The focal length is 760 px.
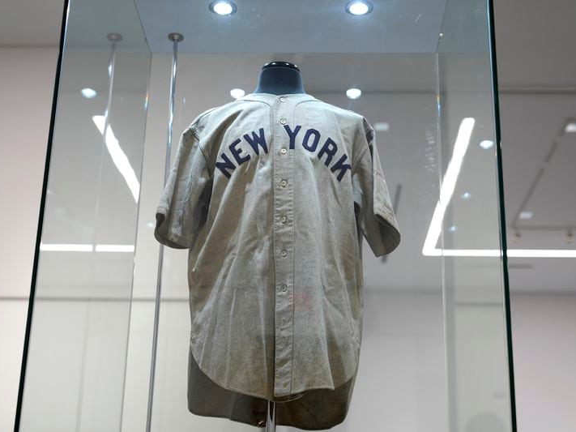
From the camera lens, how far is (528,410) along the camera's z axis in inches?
225

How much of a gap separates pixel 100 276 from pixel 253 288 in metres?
0.63

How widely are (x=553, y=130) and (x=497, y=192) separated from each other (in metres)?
2.78

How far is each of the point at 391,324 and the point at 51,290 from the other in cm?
102

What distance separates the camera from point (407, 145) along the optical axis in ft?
8.27

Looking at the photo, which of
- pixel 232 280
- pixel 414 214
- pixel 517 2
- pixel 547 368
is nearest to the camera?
pixel 232 280

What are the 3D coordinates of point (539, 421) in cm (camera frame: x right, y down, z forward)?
(186, 152, 566)

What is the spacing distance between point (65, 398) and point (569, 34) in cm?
299

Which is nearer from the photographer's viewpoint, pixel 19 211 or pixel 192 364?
pixel 192 364

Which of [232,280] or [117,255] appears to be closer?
[232,280]

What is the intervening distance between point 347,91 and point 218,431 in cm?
116

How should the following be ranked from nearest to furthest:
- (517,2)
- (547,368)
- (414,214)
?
(414,214) < (517,2) < (547,368)

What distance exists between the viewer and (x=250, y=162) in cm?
213

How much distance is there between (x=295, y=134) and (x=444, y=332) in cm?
79

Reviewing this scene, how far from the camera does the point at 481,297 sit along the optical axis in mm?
2118

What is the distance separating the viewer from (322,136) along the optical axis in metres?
2.17

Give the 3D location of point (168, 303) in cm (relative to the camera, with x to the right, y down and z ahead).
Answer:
(-38, 28, 243)

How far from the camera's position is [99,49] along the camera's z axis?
8.01 ft

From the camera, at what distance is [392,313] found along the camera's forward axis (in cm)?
240

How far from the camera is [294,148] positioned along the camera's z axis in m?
2.13

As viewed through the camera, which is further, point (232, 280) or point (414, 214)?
point (414, 214)

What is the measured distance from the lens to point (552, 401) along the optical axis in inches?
222

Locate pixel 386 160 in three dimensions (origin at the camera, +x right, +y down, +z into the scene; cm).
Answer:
(32, -18, 248)
